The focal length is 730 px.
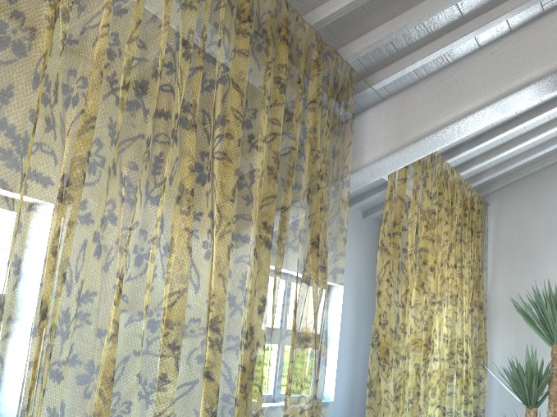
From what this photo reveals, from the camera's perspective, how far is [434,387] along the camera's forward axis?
15.5 metres

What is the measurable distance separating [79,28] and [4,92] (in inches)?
40.0

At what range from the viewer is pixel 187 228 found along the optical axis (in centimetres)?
1186

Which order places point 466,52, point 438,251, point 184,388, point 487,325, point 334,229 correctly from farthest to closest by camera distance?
point 438,251
point 334,229
point 184,388
point 487,325
point 466,52

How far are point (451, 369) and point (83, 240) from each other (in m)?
11.9

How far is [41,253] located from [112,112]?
1527 mm

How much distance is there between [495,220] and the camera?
6.82 metres

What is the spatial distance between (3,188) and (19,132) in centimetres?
55

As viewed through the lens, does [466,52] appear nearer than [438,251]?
Yes

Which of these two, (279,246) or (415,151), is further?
(279,246)

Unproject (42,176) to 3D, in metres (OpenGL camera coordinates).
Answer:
(-2.24, 0.31, -7.00)

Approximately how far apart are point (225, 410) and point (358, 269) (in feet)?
7.17

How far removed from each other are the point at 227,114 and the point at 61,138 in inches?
145

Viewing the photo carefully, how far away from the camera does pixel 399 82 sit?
4.44 m

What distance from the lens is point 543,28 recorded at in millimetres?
3647

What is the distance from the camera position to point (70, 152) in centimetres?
718

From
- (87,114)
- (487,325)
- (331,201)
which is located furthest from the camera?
(87,114)

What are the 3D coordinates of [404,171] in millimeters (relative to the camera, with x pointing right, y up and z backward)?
(2629, 769, -15025)

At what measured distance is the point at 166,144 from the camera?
7.51 m

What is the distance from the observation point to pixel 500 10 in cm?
397

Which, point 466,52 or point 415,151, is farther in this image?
point 466,52

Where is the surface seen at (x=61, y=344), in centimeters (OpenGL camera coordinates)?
(-190, -119, -650)

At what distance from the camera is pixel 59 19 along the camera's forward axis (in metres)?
7.18
